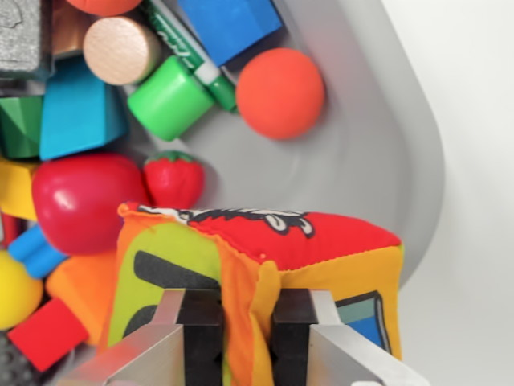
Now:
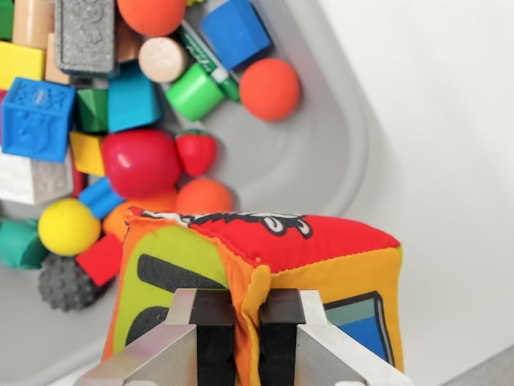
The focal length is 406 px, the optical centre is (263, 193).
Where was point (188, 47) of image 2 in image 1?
[160, 32]
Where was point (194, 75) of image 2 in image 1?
[169, 74]
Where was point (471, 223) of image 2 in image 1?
out of view
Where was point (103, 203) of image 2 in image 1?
[42, 257]
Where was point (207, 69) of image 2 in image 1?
[189, 65]
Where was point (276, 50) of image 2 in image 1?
[290, 36]
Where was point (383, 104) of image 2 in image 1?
[437, 111]
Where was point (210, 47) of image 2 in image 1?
[193, 33]
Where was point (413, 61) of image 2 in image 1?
[480, 51]
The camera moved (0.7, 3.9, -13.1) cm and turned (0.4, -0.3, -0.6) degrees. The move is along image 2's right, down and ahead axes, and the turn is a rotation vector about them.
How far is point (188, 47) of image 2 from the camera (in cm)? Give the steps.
Match in image 1: (160, 32)
Lens distortion: small
Without the rotation = (160, 32) rotated by (-0.4, 0.3, 0.6) degrees = (164, 34)
Parallax in x = 164 - 188 = -24 px
Pixels from centre = 164 - 263 = -99 px
Depth = (focal length · move right - pixels from centre · move ahead) / parallax = (406 · 0.7 - (-99) · (-13.1)) / (-24) = (284.2 - 1296.9) / (-24) = -1012.7 / (-24) = 42.2 cm
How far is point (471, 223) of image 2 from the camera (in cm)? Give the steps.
Match in image 1: out of view, so can't triangulate
Depth ≈ 50.8 cm
